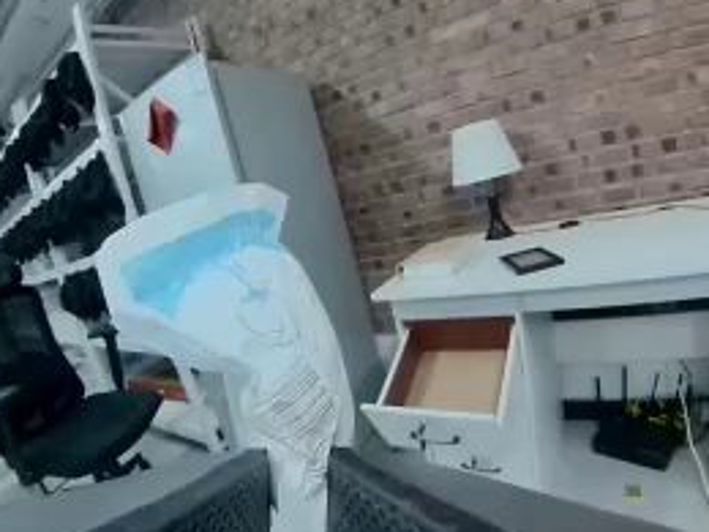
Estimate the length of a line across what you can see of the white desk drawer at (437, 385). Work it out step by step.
Actual size ≈ 30.0 cm
Opposite edges: (386, 380), (510, 394)
Size in pixels = sqrt((510 - 386)^2 + (394 - 380)^2) = 125 px
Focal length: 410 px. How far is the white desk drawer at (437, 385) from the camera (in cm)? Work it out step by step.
Depth = focal length * actual size / size in pixels = 410 * 30.0 / 125 = 98.4 cm
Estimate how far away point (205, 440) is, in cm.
159.9
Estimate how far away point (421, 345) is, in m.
1.09
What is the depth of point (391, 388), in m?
0.96
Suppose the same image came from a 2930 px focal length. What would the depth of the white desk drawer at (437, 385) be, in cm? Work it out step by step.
Depth = focal length * actual size / size in pixels = 2930 * 30.0 / 125 = 703.2 cm
